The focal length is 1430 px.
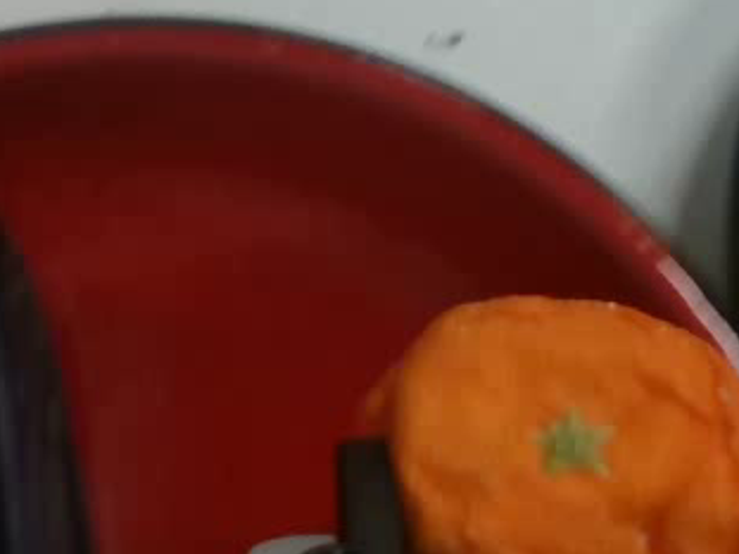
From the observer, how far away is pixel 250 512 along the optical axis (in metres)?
0.276

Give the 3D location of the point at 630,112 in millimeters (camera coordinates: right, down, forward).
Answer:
(55, -34, 302)

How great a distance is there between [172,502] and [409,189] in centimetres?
7.6

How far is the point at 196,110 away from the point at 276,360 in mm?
52

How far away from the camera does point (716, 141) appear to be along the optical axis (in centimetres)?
30.0

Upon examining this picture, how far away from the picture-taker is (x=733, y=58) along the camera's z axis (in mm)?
305

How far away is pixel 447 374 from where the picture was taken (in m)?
0.171

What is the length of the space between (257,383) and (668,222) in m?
0.090

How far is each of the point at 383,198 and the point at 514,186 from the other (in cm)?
2.9

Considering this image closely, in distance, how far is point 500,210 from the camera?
0.266 meters

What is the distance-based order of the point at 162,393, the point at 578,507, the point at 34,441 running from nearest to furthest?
the point at 578,507, the point at 34,441, the point at 162,393

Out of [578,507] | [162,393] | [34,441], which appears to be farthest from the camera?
[162,393]

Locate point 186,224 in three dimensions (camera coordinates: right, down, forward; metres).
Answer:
(-0.037, -0.011, 0.288)

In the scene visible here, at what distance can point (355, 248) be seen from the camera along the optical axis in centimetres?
28.4

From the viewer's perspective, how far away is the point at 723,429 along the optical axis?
0.166 meters

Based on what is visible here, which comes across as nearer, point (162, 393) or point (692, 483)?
point (692, 483)

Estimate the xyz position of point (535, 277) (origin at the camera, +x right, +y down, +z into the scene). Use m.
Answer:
(0.031, 0.000, 0.269)

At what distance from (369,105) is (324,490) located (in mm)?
74

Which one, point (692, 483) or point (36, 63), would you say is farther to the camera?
point (36, 63)

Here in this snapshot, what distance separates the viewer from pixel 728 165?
298 millimetres

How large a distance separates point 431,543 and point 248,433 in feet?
0.413

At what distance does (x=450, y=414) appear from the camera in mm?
166

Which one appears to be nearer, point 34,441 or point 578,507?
point 578,507
